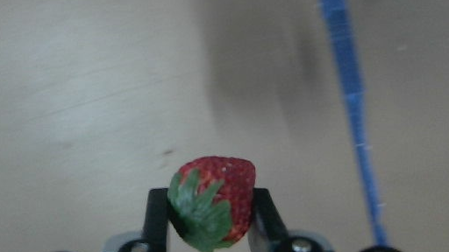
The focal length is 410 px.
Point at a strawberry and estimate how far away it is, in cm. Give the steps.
Pixel: (210, 190)
Edges: (169, 199), (250, 208)
Apparent size = √((250 - 169)² + (208 - 199)²) = 81 px
Actual size ≈ 2.8 cm
Depth = focal length × actual size / apparent size = 410 × 2.8 / 81 = 14.2 cm
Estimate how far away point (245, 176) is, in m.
0.147
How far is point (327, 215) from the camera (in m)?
0.209
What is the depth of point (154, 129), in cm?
20.1
